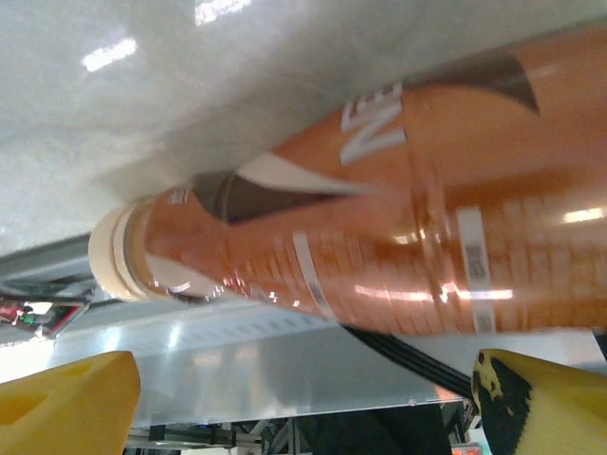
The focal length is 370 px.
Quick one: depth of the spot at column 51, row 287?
17.6cm
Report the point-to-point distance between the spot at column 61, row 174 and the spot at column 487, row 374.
13.1cm
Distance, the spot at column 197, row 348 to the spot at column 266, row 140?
21.7cm
